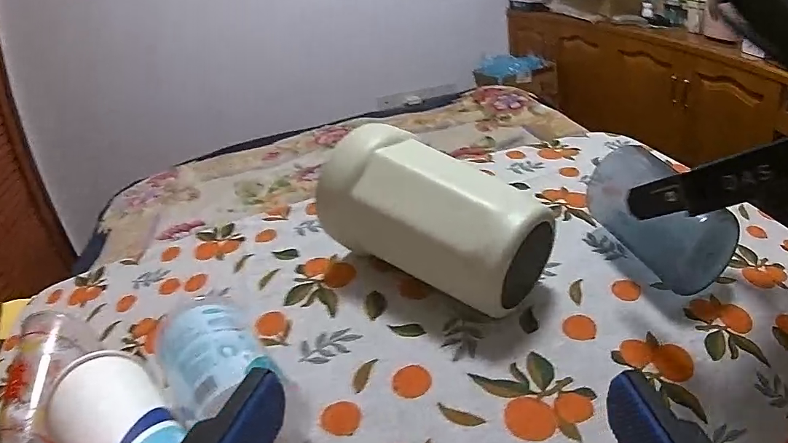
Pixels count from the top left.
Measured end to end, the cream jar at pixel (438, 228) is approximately 14.9 centimetres.
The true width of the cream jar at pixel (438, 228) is 7.3 centimetres.
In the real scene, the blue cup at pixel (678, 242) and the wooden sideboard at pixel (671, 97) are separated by 143.4 centimetres, point to point.
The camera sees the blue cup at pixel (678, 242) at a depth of 23.9 centimetres.
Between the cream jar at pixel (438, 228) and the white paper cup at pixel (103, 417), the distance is 18.9 centimetres.
